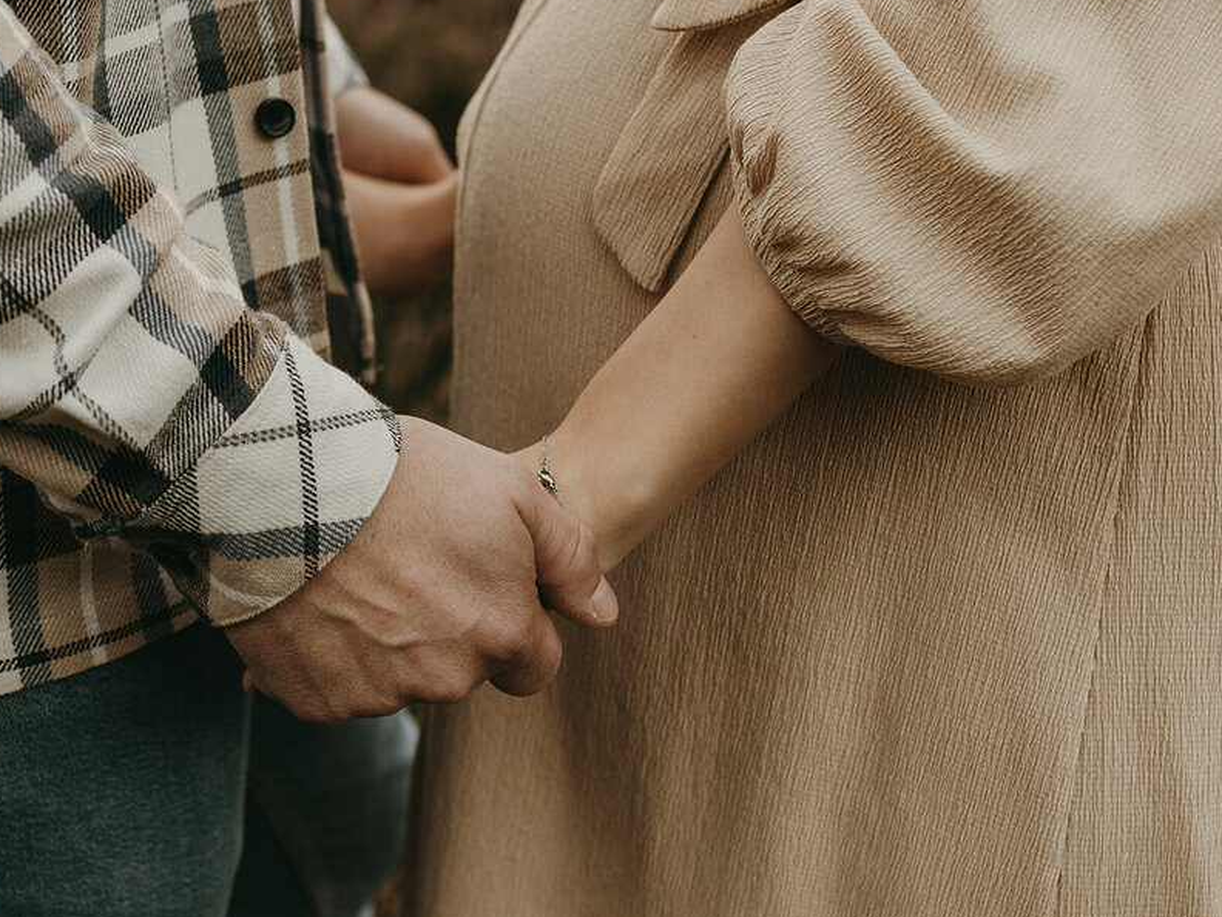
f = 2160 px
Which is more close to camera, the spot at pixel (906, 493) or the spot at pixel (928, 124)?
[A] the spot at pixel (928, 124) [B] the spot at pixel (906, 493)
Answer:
A
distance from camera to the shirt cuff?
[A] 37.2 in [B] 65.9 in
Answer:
A
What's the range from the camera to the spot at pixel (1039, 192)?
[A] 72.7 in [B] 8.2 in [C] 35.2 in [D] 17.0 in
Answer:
C
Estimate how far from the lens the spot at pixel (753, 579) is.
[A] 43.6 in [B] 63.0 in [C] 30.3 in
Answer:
A
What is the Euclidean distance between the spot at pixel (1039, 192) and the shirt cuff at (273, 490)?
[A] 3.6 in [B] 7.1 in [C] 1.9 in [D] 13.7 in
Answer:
D
